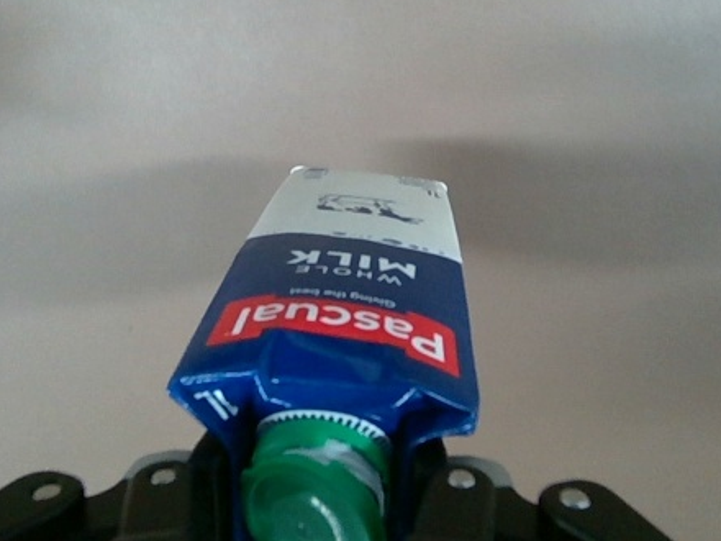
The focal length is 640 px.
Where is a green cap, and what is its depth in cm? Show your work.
Position in the image: (315, 479)
Endpoints: (244, 508), (382, 500)
Apparent size = √((382 − 244)² + (508 − 500)²) = 138 px
Real size ≈ 2.7 cm
Depth = focal length × real size / apparent size = 640 × 2.7 / 138 = 12.5 cm
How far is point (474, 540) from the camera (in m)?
0.093
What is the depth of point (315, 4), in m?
0.423
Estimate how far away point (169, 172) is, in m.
0.456
